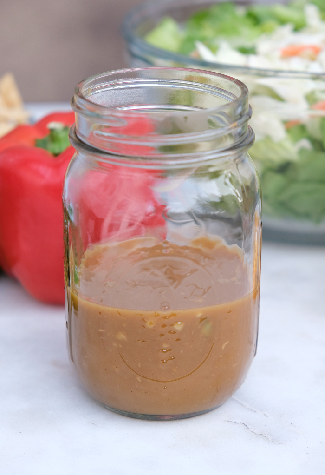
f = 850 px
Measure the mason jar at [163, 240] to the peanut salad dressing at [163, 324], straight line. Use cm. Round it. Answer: ~4 centimeters
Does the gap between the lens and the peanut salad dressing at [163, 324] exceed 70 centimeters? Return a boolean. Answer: false
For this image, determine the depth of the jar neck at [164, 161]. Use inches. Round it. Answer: ~13 inches
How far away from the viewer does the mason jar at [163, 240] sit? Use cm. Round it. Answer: ~36 centimeters
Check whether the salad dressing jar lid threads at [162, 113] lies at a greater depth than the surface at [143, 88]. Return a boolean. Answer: false
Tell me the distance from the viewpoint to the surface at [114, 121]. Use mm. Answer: ~327 millimeters
